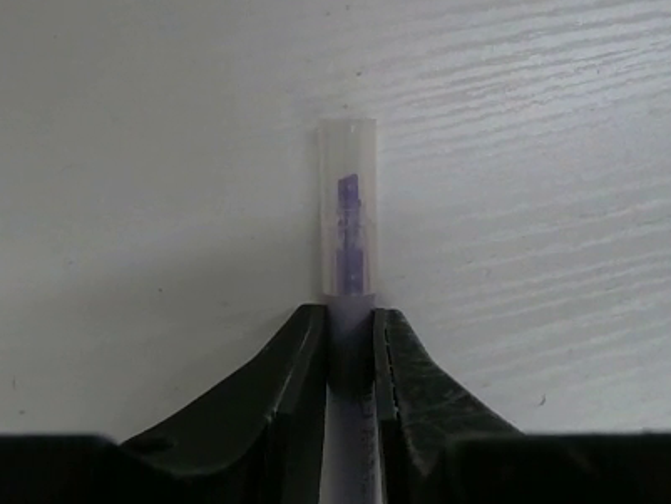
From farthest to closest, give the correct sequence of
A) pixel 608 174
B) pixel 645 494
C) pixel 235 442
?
pixel 608 174
pixel 235 442
pixel 645 494

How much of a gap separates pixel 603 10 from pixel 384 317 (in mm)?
83

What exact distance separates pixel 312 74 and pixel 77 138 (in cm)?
5.5

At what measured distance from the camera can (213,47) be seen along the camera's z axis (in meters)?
0.147

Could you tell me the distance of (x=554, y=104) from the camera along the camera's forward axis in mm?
144

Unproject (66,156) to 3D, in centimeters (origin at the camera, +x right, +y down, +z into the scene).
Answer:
(-6.1, -2.2, 15.2)

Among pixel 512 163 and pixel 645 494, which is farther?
pixel 512 163

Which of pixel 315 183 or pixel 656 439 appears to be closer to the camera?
pixel 656 439

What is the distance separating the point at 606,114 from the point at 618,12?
0.074 feet

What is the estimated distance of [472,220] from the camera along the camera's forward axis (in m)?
0.147

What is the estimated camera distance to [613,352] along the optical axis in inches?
5.83

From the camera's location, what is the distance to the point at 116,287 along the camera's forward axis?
0.505 feet

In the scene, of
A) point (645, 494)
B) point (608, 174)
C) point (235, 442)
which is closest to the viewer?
point (645, 494)

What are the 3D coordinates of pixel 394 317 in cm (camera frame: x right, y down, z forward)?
(1.2, 1.3, 13.5)

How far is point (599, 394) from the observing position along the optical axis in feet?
0.490

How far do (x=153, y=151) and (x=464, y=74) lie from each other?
72mm

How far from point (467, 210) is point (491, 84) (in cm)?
2.8

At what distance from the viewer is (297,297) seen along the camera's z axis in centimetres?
15.1

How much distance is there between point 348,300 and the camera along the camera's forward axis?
0.481 ft

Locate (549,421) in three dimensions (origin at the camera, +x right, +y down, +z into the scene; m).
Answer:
(0.050, 0.040, 0.151)

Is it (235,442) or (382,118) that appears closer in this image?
(235,442)

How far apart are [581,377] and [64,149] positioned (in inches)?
5.11

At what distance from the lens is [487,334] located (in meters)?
0.149
